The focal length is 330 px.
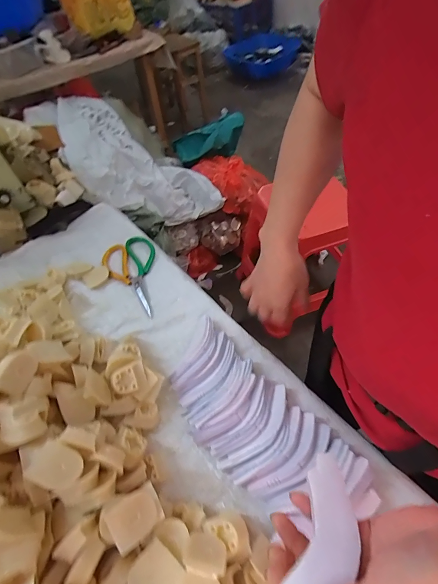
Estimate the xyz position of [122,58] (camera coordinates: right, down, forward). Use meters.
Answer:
(-0.458, -1.106, 1.563)

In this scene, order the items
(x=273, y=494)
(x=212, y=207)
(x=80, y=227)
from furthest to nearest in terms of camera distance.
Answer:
(x=212, y=207)
(x=80, y=227)
(x=273, y=494)

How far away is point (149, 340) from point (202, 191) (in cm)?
100.6

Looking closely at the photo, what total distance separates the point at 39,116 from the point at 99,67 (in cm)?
36.1

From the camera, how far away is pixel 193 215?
1.372 m

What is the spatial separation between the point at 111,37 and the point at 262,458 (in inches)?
71.98

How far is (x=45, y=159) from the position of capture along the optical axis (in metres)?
0.849

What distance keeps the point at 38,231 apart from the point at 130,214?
484mm

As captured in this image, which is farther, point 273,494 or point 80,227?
point 80,227

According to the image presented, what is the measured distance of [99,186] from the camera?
1247 mm

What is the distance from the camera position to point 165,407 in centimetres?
47.1

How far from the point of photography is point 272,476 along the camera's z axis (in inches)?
15.20

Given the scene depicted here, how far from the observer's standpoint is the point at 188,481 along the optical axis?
41.2 centimetres

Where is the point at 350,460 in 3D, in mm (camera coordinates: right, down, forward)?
(153, 195, 383)

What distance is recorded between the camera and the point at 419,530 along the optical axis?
0.206 meters

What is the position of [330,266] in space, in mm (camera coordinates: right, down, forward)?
(520, -120, 1534)

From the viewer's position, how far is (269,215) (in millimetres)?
402

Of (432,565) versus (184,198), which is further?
(184,198)

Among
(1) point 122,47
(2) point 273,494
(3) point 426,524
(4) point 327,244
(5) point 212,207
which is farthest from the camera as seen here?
(1) point 122,47

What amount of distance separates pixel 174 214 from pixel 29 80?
80.3 cm

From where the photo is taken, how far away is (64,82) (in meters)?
1.474

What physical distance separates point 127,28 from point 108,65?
300 millimetres

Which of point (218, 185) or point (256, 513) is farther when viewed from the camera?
point (218, 185)
